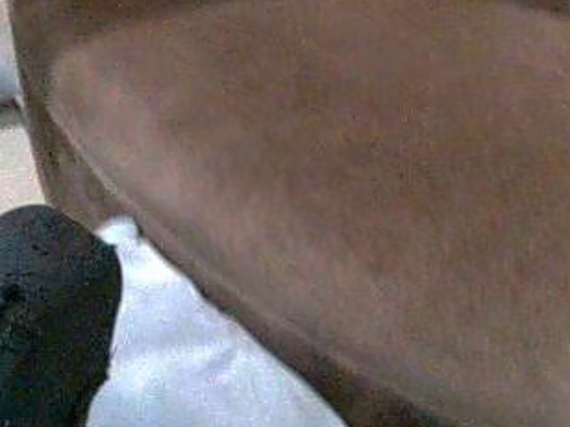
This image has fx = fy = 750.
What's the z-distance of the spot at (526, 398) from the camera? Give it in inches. 11.7 in
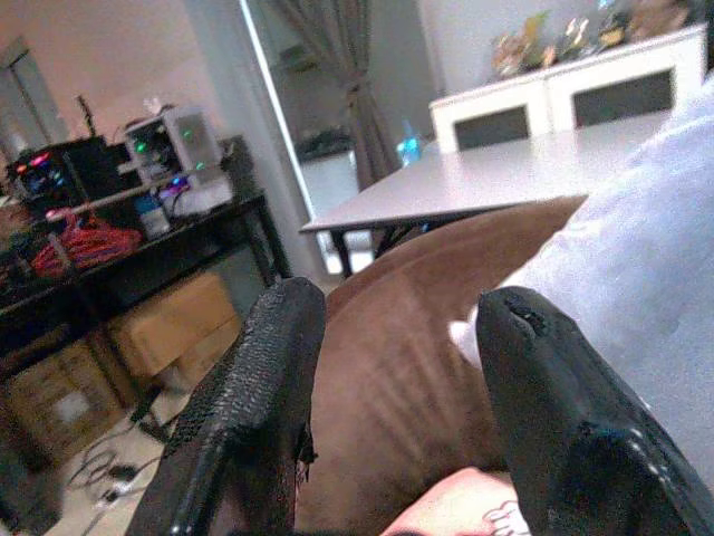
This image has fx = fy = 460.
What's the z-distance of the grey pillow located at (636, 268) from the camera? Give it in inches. 9.7 in
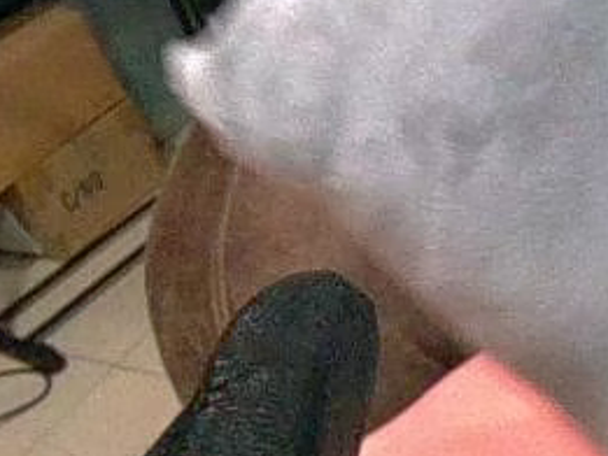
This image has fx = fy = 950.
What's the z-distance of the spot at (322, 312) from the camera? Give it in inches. 3.3 in
